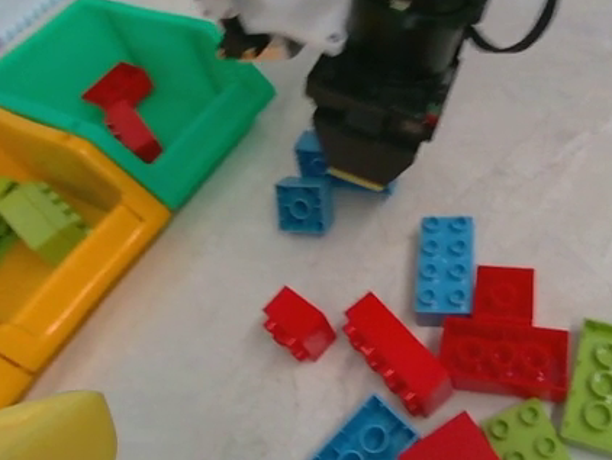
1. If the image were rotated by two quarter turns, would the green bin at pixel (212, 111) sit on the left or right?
right
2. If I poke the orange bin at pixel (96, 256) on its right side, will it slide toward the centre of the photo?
no
